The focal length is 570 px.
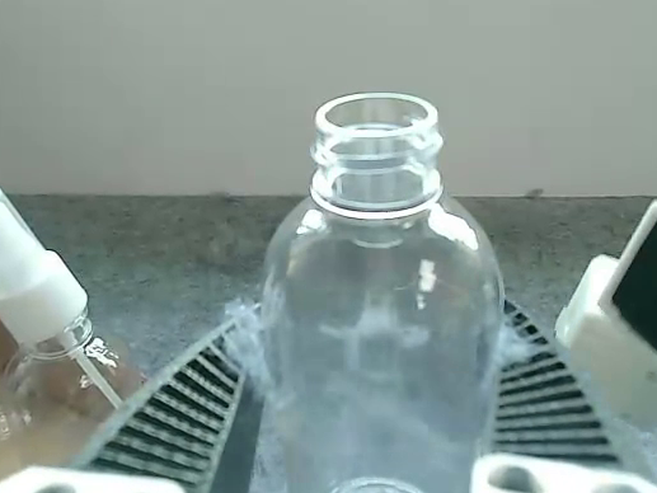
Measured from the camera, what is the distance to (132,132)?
1.434ft

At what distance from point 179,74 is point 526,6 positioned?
0.842 ft

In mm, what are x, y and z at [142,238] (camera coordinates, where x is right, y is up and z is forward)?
(-134, 6, 409)

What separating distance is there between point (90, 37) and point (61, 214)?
13.3 centimetres

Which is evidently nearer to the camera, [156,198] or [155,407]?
[155,407]

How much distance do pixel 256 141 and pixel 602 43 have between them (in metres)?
0.27

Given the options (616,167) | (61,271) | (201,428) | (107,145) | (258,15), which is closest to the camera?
(201,428)

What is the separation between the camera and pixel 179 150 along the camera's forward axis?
44.8 centimetres

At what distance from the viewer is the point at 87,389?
0.18 meters

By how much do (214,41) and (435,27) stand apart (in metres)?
0.16

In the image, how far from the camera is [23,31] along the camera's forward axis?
1.288 ft

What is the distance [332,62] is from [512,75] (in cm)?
13.9

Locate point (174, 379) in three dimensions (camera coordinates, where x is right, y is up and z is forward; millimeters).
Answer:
(-27, -24, 102)

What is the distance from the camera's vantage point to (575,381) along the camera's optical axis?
9.8 cm

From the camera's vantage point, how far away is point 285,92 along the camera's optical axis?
1.416 feet

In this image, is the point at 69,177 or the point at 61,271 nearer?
the point at 61,271

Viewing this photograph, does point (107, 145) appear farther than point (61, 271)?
Yes

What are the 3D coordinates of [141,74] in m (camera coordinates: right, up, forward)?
(-0.138, 0.127, 0.415)

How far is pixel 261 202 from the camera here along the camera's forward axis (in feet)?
1.52

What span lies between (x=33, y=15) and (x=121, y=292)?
207mm

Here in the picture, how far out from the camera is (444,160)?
18.62 inches

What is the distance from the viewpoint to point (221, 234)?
42.0 centimetres

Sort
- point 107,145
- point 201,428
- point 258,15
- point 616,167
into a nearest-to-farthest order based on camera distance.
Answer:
point 201,428
point 258,15
point 107,145
point 616,167
